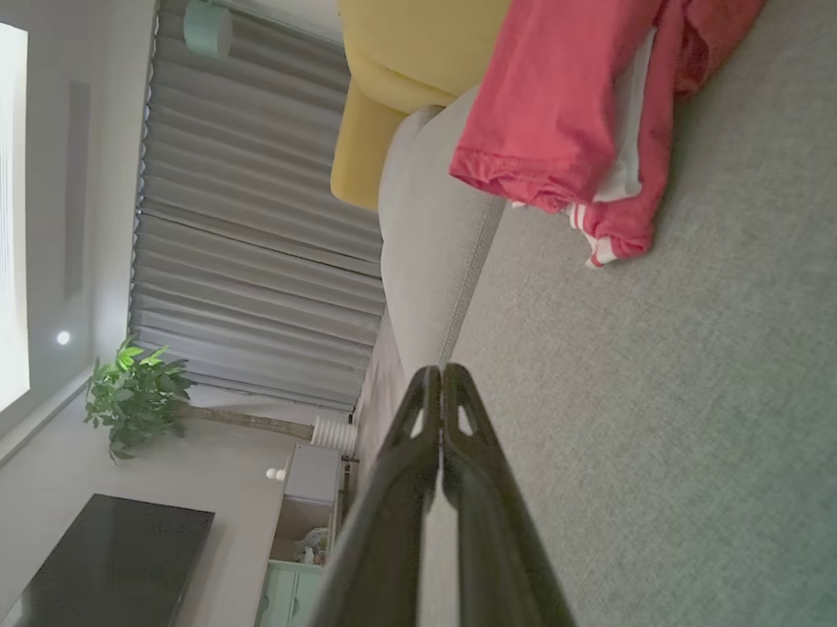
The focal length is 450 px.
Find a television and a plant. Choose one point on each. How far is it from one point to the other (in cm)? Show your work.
Television: pixel (107, 585), depth ~ 218.9 cm
Plant: pixel (135, 386), depth ~ 307.3 cm
Difference in the image plane ~ 102.2 cm
Depth difference = 307.3 - 218.9 = 88.4 cm
Straight-line distance = sqrt(difference in the image plane**2 + depth difference**2) = sqrt(102.2**2 + 88.4**2) = 135.1 cm
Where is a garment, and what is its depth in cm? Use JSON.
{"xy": [535, 147], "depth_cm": 21.7}
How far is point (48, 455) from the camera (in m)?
2.83
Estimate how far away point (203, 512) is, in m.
2.75
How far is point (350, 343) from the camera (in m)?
4.02
